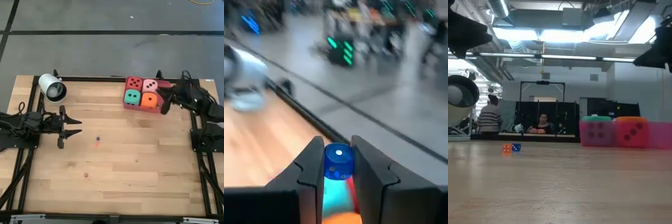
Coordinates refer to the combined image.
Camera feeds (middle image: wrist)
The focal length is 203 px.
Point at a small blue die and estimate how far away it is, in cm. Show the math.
Position in the image: (338, 162)
Edge pixels: (339, 143), (339, 180)
Apparent size = 180 − 143 = 37 px
Physical size ≈ 1.7 cm
Depth = focal length × physical size / apparent size = 203 × 1.7 / 37 = 9.3 cm
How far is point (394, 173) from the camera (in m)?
0.067
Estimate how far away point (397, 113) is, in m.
2.149
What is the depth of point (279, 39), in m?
5.015
